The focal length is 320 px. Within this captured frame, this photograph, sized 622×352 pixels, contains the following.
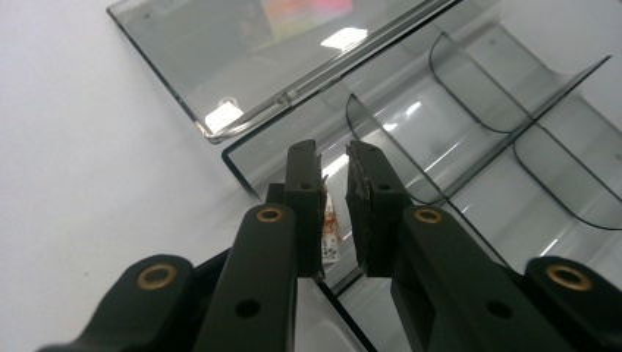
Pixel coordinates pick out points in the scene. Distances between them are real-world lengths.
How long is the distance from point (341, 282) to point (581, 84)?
17.0 centimetres

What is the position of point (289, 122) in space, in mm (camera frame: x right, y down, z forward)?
(-10, -26, 156)

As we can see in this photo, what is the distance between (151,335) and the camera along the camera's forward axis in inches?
1.89

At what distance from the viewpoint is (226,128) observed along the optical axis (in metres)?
0.15

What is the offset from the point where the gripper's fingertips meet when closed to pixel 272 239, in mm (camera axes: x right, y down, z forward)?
(-18, 11, -44)

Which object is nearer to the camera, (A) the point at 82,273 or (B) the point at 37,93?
(A) the point at 82,273

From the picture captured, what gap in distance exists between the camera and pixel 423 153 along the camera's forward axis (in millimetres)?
160

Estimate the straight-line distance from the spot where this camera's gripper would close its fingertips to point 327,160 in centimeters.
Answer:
4.3

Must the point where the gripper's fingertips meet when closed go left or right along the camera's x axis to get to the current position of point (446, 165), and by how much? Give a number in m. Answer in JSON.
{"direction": "right", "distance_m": 0.058}

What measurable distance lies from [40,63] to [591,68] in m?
0.30

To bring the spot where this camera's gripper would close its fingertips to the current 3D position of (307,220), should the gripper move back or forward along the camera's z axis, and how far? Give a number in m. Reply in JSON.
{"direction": "back", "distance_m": 0.030}

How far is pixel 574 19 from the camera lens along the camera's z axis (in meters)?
0.19

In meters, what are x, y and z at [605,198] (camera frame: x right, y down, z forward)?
(0.149, 0.011, 0.160)

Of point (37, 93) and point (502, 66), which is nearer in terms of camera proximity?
point (37, 93)

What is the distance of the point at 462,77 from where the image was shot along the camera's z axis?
0.17 m

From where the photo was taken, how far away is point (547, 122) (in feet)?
0.56

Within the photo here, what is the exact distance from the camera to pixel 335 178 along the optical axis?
15.1 cm

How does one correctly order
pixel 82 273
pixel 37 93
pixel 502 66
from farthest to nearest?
pixel 502 66 > pixel 37 93 > pixel 82 273

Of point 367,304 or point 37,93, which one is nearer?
point 367,304

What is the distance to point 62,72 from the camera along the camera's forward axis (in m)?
0.16

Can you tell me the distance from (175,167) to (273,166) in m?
0.05

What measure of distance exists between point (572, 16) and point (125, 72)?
0.26 m

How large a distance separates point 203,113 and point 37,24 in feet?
0.35

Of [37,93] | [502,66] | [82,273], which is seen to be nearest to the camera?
[82,273]

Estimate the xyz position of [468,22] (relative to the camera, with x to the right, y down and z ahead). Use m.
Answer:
(0.092, -0.090, 0.185)

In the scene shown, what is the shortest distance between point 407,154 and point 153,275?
0.13 metres

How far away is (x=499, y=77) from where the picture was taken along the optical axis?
17.7cm
